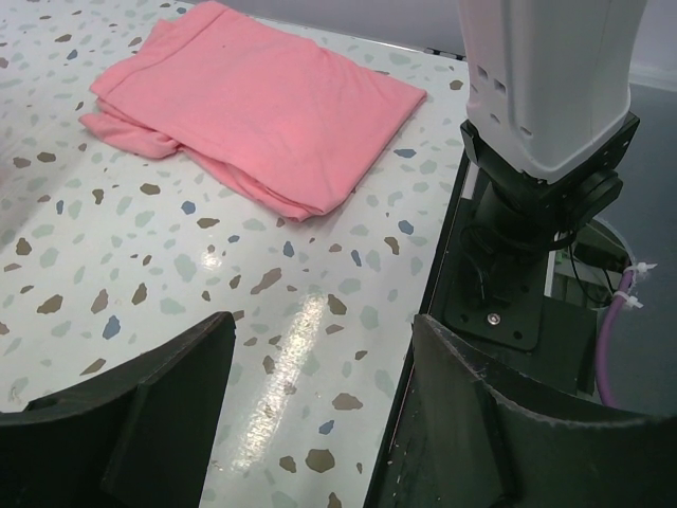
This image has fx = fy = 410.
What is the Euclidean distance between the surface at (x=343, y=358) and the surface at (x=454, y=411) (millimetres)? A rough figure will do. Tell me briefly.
213 mm
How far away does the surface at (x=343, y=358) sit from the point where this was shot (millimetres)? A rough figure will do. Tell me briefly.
305 mm.
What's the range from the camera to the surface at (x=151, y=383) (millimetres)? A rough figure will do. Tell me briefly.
85 mm from the camera.
